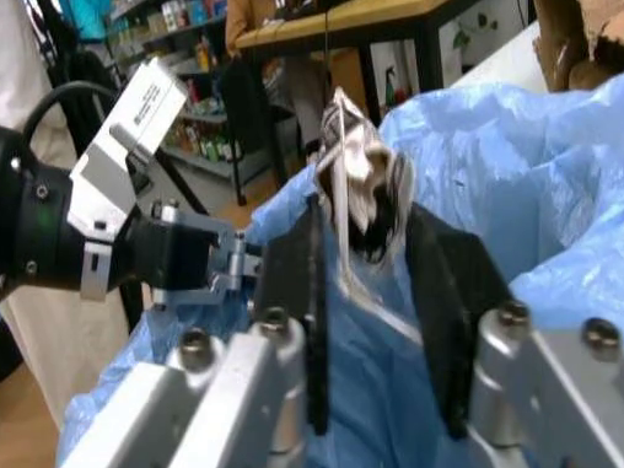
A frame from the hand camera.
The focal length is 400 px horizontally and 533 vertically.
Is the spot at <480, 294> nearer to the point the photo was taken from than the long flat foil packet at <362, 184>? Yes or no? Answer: Yes
